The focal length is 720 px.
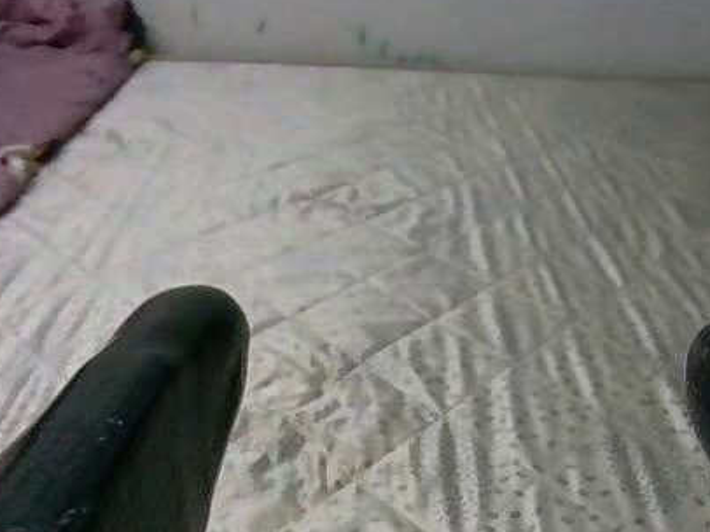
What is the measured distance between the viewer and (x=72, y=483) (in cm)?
6.2

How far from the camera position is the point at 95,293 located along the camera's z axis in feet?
2.422

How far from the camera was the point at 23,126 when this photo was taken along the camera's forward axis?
102.3 cm

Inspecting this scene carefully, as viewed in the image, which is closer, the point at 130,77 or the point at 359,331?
the point at 359,331

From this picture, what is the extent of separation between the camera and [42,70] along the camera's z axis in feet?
3.945

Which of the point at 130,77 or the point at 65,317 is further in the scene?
the point at 130,77

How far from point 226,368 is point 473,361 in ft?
1.849

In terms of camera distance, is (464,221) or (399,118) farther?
(399,118)

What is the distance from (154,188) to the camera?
93.5 centimetres

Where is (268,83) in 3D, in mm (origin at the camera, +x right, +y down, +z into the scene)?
(-151, -322, 1284)

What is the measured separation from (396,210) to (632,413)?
1.330ft

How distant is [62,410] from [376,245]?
29.36 inches

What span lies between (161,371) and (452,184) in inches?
35.13

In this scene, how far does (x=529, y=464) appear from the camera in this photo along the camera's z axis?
536 mm

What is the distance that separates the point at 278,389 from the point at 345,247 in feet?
0.789

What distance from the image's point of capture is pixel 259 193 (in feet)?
3.027

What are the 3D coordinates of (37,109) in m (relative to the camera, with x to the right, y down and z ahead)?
(-0.455, -0.225, 1.078)

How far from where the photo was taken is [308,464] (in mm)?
541

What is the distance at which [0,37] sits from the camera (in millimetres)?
1288

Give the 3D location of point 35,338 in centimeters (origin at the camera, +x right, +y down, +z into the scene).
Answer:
(-29.1, 6.7, 67.6)

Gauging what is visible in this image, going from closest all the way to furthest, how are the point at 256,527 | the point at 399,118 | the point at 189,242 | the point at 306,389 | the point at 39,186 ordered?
the point at 256,527, the point at 306,389, the point at 189,242, the point at 39,186, the point at 399,118

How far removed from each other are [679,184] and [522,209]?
25.9 cm

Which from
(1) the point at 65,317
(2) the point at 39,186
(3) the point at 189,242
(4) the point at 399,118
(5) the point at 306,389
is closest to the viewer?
(5) the point at 306,389
